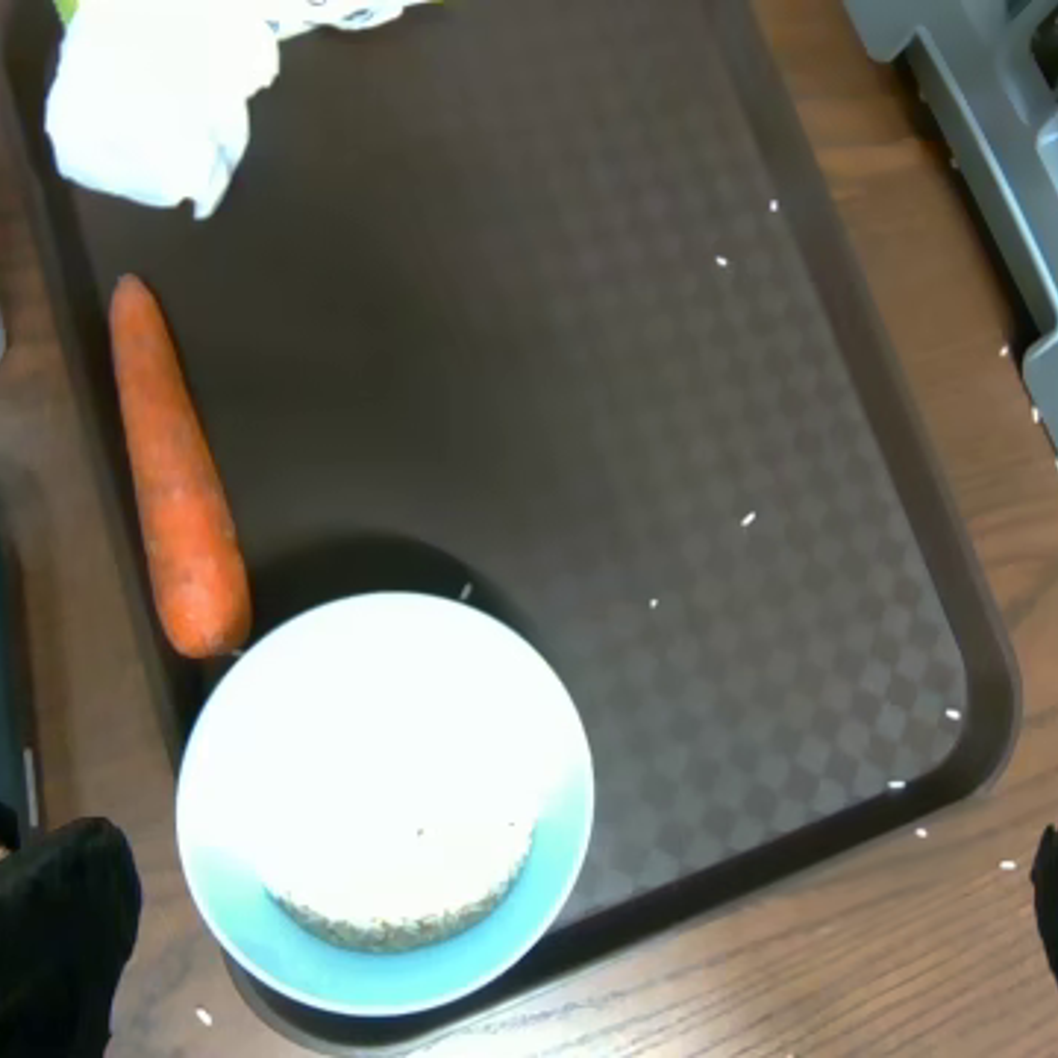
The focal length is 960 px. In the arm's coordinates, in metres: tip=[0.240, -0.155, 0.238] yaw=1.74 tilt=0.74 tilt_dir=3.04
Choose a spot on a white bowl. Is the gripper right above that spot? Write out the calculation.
White bowl: at (389, 800)
Where the gripper would land: (420, 802)
Error right in the image ≈ -0.010 m
Error up in the image ≈ 0.001 m
Image right, in the arm's axes = (cos(yaw), sin(yaw)) = (cos(1.74), sin(1.74)) = (-0.168, 0.986)
Image up, in the arm's axes = (-sin(yaw), cos(yaw)) = (-0.986, -0.168)
Move = error right × image right + error up × image up = -0.010 × (-0.168, 0.986) + 0.001 × (-0.986, -0.168) = (0.001, -0.010) m
Goal = tip + move = (0.240, -0.155) + (0.001, -0.010) = (0.241, -0.165) m
Length of the move = √(0.001² + (-0.010)²) = 0.010 m
Lined up (within 0.02 m)? 0.010 < 0.02, so yes
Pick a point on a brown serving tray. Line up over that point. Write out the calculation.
Brown serving tray: at (645, 383)
Where the gripper would land: (420, 802)
Error right in the image ≈ 0.081 m
Error up in the image ≈ 0.159 m
Image right, in the arm's axes = (cos(yaw), sin(yaw)) = (cos(1.74), sin(1.74)) = (-0.168, 0.986)
Image up, in the arm's axes = (-sin(yaw), cos(yaw)) = (-0.986, -0.168)
Move = error right × image right + error up × image up = 0.081 × (-0.168, 0.986) + 0.159 × (-0.986, -0.168) = (-0.170, 0.053) m
Goal = tip + move = (0.240, -0.155) + (-0.170, 0.053) = (0.070, -0.102) m
Length of the move = √((-0.170)² + 0.053²) = 0.178 m
Already lined up (within 0.02 m)? 0.178 ≥ 0.02, so no
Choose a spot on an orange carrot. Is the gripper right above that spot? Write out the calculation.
Orange carrot: at (180, 506)
Where the gripper would land: (420, 802)
Error right in the image ≈ -0.081 m
Error up in the image ≈ 0.091 m
Image right, in the arm's axes = (cos(yaw), sin(yaw)) = (cos(1.74), sin(1.74)) = (-0.168, 0.986)
Image up, in the arm's axes = (-sin(yaw), cos(yaw)) = (-0.986, -0.168)
Move = error right × image right + error up × image up = -0.081 × (-0.168, 0.986) + 0.091 × (-0.986, -0.168) = (-0.076, -0.095) m
Goal = tip + move = (0.240, -0.155) + (-0.076, -0.095) = (0.164, -0.250) m
Length of the move = √((-0.076)² + (-0.095)²) = 0.122 m
Lined up (within 0.02 m)? 0.122 ≥ 0.02, so no
